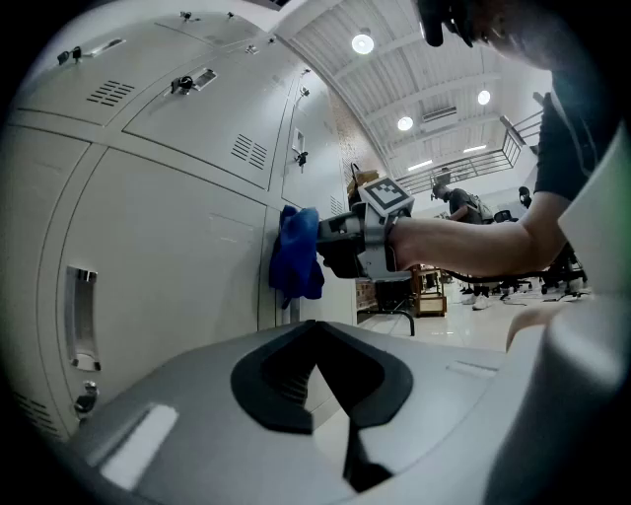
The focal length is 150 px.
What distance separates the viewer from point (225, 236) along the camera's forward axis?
0.185 metres

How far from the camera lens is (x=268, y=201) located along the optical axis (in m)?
0.254

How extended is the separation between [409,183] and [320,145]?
465.7 cm

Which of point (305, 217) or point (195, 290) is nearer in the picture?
point (195, 290)

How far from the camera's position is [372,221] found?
0.635ft

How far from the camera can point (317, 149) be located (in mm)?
444

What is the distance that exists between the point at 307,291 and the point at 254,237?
0.116 metres

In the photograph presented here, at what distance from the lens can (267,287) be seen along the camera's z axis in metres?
0.222

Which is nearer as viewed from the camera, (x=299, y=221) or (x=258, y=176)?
(x=299, y=221)

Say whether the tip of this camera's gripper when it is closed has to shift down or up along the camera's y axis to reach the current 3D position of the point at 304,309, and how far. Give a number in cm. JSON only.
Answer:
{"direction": "down", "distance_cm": 5.8}

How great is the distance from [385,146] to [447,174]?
199.2cm

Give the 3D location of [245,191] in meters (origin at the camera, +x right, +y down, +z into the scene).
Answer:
(-0.114, -0.097, 0.221)

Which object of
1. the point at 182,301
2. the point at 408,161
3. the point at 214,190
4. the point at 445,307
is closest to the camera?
the point at 182,301

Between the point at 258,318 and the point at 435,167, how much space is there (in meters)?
5.441

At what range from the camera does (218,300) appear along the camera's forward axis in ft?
0.535

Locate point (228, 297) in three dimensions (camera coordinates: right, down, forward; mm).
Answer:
(-114, 61, 174)

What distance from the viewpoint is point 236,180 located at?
8.24 inches

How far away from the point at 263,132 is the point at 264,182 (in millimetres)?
139

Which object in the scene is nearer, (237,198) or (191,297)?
(191,297)

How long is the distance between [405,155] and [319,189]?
4.944 meters

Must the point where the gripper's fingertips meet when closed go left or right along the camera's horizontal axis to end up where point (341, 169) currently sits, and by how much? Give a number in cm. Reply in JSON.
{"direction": "right", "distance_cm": 9.8}

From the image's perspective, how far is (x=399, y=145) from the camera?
3.456 meters

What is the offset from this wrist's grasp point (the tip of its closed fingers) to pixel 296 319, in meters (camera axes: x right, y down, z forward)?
(-0.043, 0.069, 0.143)

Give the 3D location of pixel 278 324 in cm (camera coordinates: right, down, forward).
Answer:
(-6.1, 11.8, 22.3)

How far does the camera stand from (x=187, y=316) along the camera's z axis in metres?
0.130

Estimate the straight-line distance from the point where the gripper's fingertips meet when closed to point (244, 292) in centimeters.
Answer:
13.6

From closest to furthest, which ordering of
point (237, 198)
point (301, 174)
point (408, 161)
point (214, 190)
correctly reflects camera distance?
point (214, 190) → point (237, 198) → point (301, 174) → point (408, 161)
